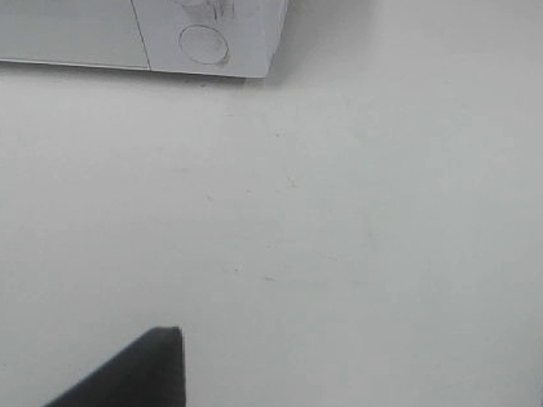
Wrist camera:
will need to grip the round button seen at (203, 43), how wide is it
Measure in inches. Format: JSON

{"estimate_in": 1.4}

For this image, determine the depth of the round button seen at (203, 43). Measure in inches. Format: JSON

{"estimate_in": 19.4}

